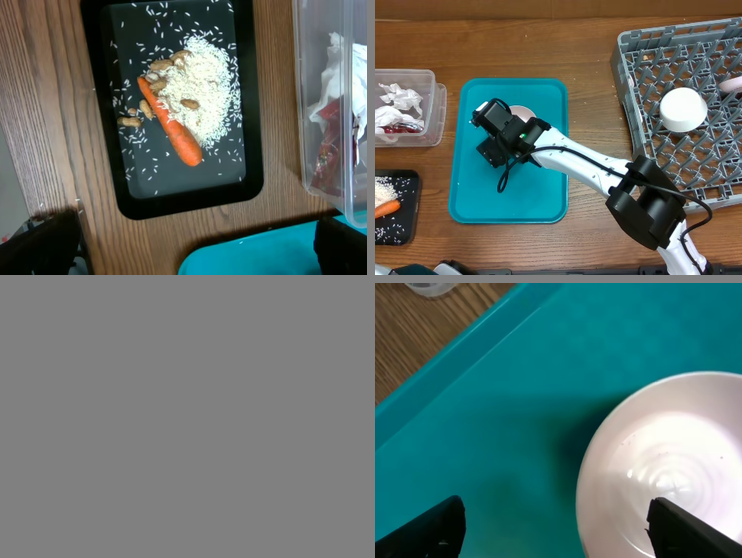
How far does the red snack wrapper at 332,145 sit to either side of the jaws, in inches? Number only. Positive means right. +6.6
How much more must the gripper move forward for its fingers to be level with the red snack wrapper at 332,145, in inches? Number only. 7.9
